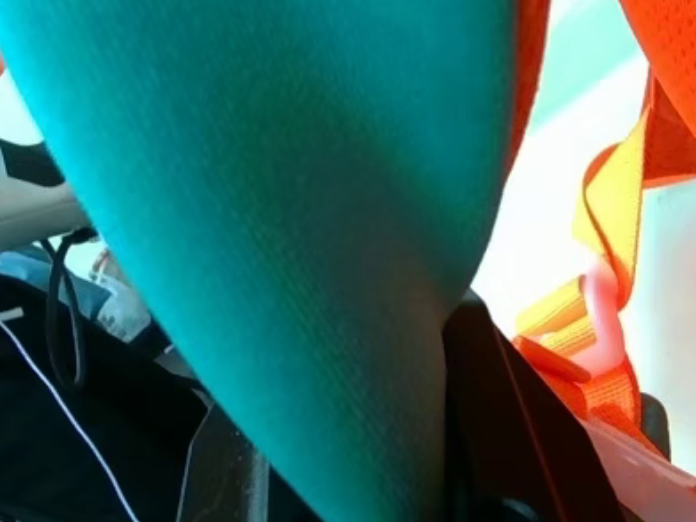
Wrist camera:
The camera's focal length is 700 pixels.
Prompt: How far off is the surface at x=499, y=100 from whoever took this picture in centimetres? Answer in JSON.
Response: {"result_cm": 6.0}

Prompt: Tell me the distance from the viewpoint to the surface at x=20, y=407. Measure in centimetres. Answer in JSON.
Response: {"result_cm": 85.5}

Prompt: what is distance of the surface at x=615, y=517 to the camera
Measure in centimetres. Answer in JSON.
Response: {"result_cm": 6.4}

Prompt: Using depth, how far is the surface at x=499, y=100 from the surface at x=20, y=407 in centimetres? Answer in JSON.
Response: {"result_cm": 91.9}

Prompt: In this picture, how far from the camera is the surface at x=695, y=261 in centimetres? Answer in JSON.
Response: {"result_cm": 26.2}

Prompt: What's the range from the camera to the surface at x=537, y=41 in centimetres? Answer in JSON.
Response: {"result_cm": 6.2}

